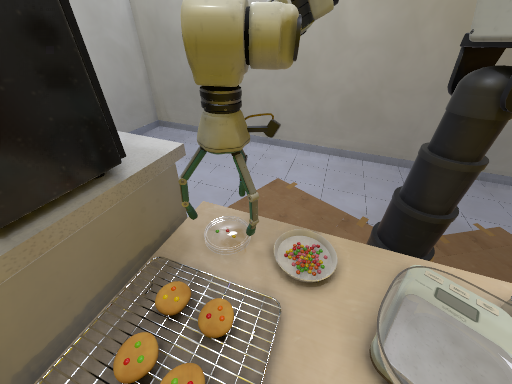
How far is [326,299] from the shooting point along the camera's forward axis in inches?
14.47

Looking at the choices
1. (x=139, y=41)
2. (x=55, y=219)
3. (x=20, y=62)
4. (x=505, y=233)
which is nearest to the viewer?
(x=20, y=62)

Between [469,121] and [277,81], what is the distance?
7.122ft

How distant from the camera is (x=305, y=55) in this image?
207.5 centimetres

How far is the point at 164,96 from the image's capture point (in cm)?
288.4

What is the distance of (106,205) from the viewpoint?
0.34m

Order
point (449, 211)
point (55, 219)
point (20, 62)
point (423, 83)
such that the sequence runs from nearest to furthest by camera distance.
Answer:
point (20, 62) < point (55, 219) < point (449, 211) < point (423, 83)

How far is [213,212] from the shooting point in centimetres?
54.1

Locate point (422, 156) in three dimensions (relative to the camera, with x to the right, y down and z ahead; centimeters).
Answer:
(38.0, -8.1, 48.5)

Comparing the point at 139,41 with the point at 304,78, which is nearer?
the point at 304,78

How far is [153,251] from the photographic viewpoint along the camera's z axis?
47.9cm

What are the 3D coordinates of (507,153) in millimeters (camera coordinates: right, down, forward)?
(2309, -353, 1951)

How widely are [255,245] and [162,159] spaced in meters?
0.27

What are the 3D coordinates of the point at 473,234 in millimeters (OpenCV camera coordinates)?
(1565, 306, 1529)

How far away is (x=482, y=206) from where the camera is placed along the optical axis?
5.898ft

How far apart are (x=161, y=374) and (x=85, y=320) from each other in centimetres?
17.8

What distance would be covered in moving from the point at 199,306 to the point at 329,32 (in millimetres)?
2383

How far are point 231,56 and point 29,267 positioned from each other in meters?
0.36

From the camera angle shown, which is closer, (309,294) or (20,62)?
(20,62)

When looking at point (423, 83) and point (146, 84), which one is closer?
point (423, 83)

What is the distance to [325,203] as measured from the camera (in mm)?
1776

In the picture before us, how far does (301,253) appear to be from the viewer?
0.43m

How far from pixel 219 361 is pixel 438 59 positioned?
8.324 feet
